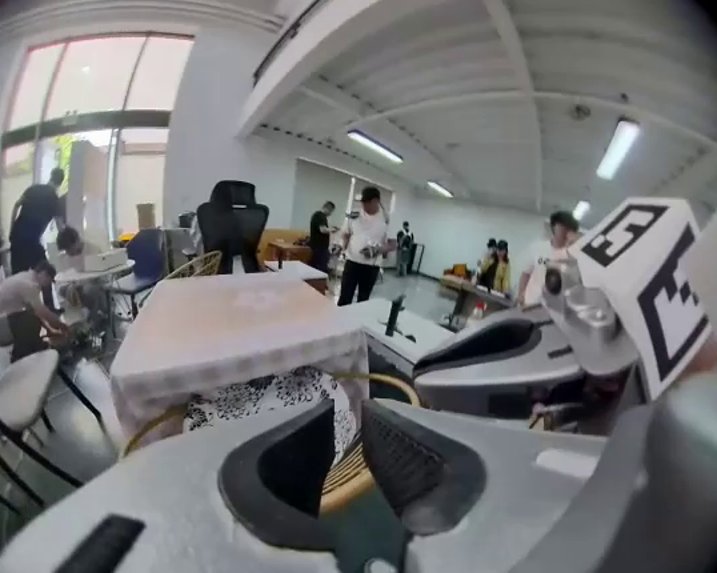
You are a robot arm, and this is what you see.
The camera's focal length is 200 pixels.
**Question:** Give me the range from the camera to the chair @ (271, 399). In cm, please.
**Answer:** 47.8 cm.

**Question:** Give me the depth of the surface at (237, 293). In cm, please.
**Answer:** 66.0 cm.

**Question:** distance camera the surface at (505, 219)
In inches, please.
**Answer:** 192.3 in.

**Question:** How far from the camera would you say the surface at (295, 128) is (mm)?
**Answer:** 3207 mm.

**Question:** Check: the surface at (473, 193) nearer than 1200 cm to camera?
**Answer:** Yes.

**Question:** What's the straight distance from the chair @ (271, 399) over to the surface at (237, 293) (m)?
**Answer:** 0.394 m.

